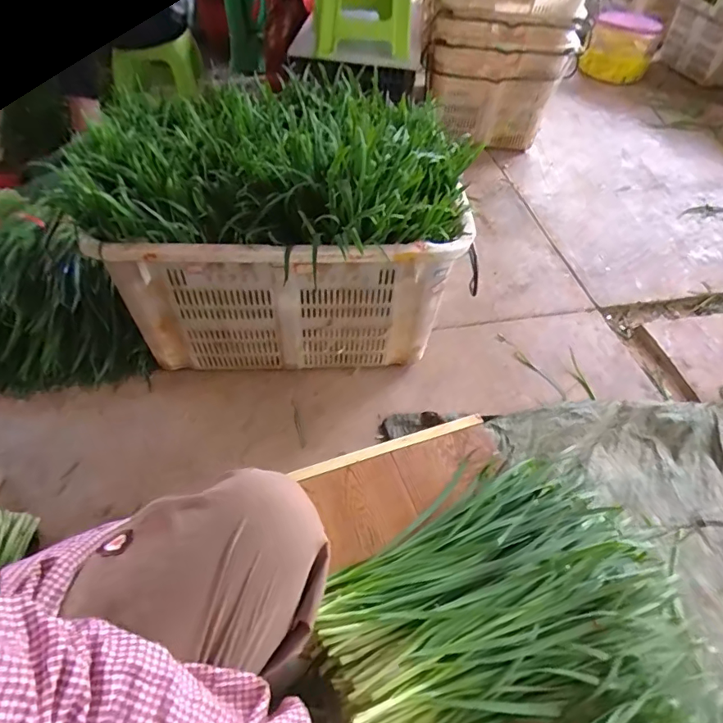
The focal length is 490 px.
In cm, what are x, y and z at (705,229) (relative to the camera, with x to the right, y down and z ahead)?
(105.4, -40.6, 149.4)

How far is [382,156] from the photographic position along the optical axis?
755 mm

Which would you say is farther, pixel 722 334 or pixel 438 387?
pixel 722 334

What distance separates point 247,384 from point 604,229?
110.8cm

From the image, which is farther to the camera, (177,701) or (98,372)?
(98,372)

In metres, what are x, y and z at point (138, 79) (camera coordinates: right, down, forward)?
(-0.521, -0.659, 1.140)

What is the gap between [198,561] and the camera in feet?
1.27

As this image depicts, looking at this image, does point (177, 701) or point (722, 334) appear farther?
point (722, 334)

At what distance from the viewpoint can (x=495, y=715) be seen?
494 mm

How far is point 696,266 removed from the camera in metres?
1.37

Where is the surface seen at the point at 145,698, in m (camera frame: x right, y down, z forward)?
(-0.142, 0.222, 0.321)

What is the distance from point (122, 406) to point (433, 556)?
70.0cm

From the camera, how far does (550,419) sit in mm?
1001

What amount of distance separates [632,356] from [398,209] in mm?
725

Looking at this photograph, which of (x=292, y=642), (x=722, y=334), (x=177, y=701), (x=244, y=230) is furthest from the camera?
(x=722, y=334)

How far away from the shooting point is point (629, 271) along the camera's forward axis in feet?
4.33

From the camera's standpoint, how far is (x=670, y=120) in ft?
6.18

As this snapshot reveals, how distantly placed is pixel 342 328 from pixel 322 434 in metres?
0.22

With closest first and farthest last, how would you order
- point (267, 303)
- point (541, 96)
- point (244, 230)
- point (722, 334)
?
point (244, 230) → point (267, 303) → point (722, 334) → point (541, 96)

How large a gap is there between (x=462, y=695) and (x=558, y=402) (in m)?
0.68

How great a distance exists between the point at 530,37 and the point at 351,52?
53.1cm

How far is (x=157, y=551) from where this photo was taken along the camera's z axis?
394 millimetres

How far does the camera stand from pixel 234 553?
1.298 ft
